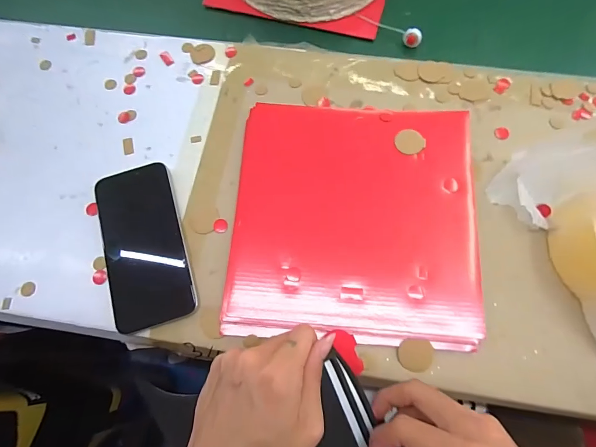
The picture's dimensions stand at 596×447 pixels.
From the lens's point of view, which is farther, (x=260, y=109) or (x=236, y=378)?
(x=260, y=109)

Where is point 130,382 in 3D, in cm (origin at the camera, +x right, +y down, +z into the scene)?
(-32.2, 30.6, 65.0)

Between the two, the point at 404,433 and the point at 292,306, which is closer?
the point at 404,433

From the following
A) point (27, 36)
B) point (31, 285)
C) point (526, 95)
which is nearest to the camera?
point (31, 285)

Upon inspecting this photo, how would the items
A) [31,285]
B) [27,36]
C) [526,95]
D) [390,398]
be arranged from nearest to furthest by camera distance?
[390,398], [31,285], [526,95], [27,36]

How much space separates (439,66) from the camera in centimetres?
38.6

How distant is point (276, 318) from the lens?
298 millimetres

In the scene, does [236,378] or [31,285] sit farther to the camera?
[31,285]

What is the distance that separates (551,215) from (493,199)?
5.0 cm

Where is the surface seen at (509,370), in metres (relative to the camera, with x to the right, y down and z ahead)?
(0.183, 0.127, 0.293)

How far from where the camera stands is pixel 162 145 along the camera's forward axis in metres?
0.369

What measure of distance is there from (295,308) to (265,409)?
0.348 feet

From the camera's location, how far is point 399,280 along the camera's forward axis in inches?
12.00

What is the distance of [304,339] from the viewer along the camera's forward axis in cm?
23.4

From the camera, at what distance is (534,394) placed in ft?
0.944

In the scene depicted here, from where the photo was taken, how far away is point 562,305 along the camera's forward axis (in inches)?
11.83

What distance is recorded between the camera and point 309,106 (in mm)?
372

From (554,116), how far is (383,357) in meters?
0.309

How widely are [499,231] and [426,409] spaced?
184 mm

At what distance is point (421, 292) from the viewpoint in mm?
299

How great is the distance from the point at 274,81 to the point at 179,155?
0.136 metres

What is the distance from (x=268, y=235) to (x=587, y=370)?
29.6 centimetres

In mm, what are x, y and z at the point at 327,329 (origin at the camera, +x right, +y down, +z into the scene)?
(25, 91, 292)
